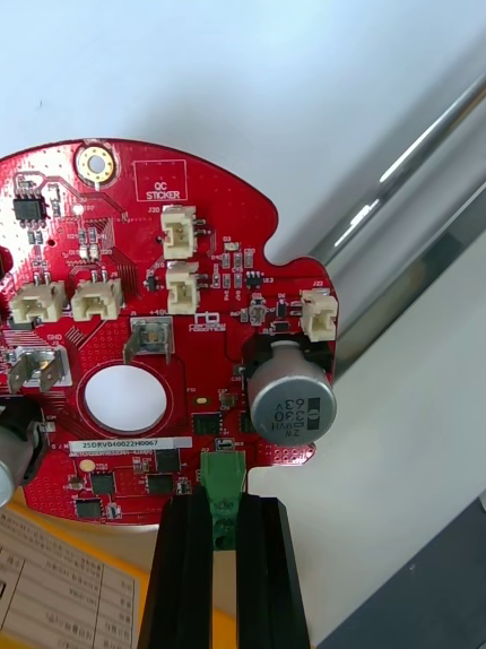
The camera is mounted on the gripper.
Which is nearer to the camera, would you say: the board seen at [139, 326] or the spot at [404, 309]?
board seen at [139, 326]

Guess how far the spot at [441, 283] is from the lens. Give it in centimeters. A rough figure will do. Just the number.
17

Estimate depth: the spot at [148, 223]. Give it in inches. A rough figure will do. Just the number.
3

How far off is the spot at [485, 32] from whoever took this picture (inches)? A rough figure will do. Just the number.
5

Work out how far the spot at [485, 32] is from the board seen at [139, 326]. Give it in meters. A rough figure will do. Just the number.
0.14

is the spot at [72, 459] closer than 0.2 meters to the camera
yep

